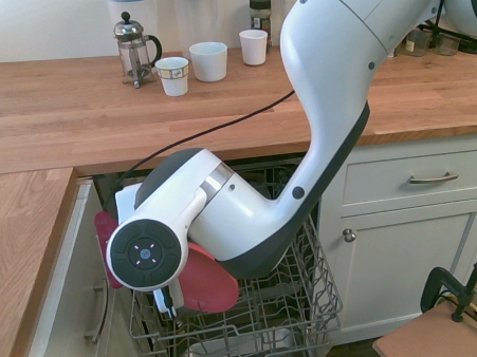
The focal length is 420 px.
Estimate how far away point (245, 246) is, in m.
0.478
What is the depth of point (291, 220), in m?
0.477
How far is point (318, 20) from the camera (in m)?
0.382
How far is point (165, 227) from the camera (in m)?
0.423
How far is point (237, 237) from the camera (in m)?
0.476
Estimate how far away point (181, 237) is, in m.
0.431
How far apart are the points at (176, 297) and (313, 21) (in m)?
0.409
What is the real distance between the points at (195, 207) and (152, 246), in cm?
6.3
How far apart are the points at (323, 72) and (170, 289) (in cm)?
37.2
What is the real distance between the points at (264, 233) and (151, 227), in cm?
12.8
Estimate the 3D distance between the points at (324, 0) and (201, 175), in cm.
22.2
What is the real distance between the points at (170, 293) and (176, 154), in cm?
21.6
